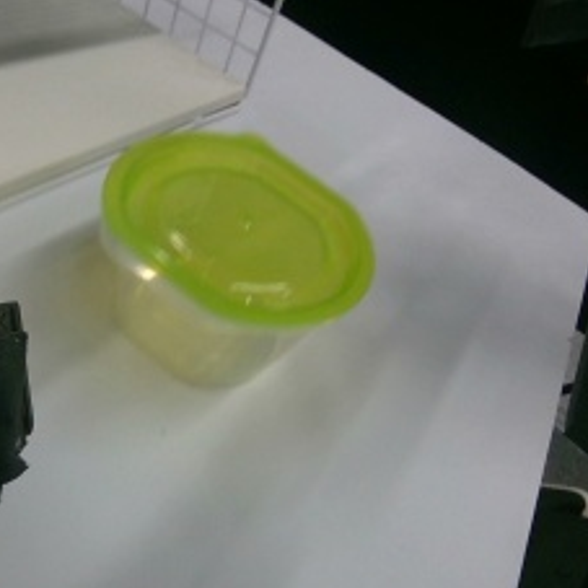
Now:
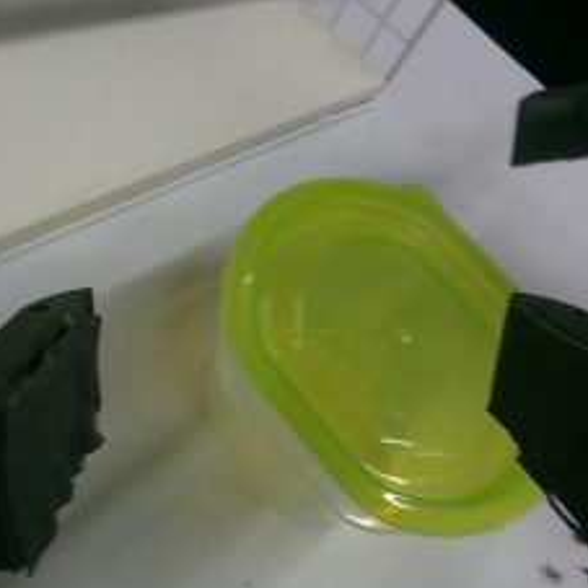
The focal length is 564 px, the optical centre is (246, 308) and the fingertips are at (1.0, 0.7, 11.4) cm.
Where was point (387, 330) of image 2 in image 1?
[233, 223]
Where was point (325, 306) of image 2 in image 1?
[183, 218]
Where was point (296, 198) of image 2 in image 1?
[144, 150]
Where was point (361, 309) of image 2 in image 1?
[209, 210]
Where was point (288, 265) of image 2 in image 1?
[148, 196]
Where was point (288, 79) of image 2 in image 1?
[162, 91]
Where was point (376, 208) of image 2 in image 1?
[217, 148]
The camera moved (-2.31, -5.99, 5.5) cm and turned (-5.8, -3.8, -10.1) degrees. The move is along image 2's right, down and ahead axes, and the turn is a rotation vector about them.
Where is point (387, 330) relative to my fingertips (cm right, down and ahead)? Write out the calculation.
Same point in image 1: (233, 223)
Lens distortion: small
With the camera's turn undone = (233, 223) rotated by (5.8, 3.8, 10.1) degrees = (291, 166)
Parallax in y = 166 - 330 = -164 px
Pixels from centre = 166 - 308 = -142 px
Depth = (focal length * move down - pixels from centre * move ahead) / parallax = (564 * (-5.99) - (-142) * 5.5) / (-164) = (-3378.36 - (-781)) / (-164) = -2597.36 / (-164) = 15.8 cm
Right of the camera = (x - centre x) * depth / focal length = (387 - 246) * 15.8 / 564 = 4.0 cm
Down from the camera = (y - centre y) * depth / focal length = (330 - 308) * 15.8 / 564 = 0.6 cm
From the fingertips = (right, down, depth) - fingertips = (4.0, 0.6, 15.8) - (1.0, 0.7, 11.4) = (3.0, -0.1, 4.4) cm
Would the fingertips close on that exact spot? no
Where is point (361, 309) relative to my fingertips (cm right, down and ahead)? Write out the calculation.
Same point in image 1: (209, 210)
Lens distortion: small
With the camera's turn undone = (209, 210) rotated by (5.8, 3.8, 10.1) degrees = (269, 149)
Parallax in y = 149 - 309 = -160 px
Pixels from centre = 149 - 308 = -159 px
Depth = (focal length * move down - pixels from centre * move ahead) / parallax = (564 * (-5.99) - (-159) * 5.5) / (-160) = (-3378.36 - (-874.5)) / (-160) = -2503.86 / (-160) = 15.6 cm
Right of the camera = (x - centre x) * depth / focal length = (361 - 246) * 15.6 / 564 = 3.2 cm
Down from the camera = (y - centre y) * depth / focal length = (309 - 308) * 15.6 / 564 = 0.0 cm
From the fingertips = (right, down, depth) - fingertips = (3.2, 0.0, 15.6) - (1.0, 0.7, 11.4) = (2.2, -0.7, 4.2) cm
Would the fingertips close on that exact spot? no
